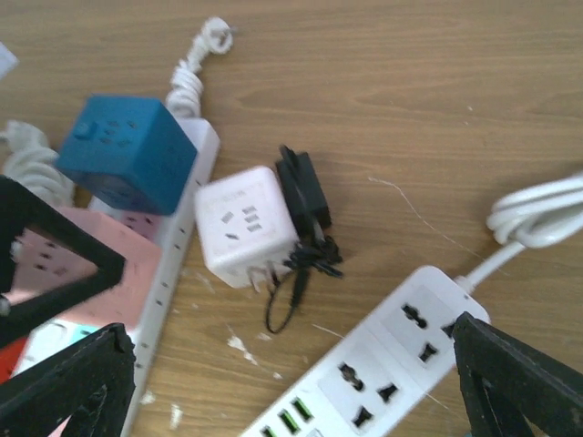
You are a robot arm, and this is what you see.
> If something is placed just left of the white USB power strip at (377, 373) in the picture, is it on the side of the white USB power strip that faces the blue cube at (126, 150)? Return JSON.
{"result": "yes"}
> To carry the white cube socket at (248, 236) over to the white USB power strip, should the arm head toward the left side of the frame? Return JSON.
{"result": "no"}
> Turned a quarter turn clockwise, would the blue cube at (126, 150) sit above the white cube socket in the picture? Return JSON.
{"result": "yes"}
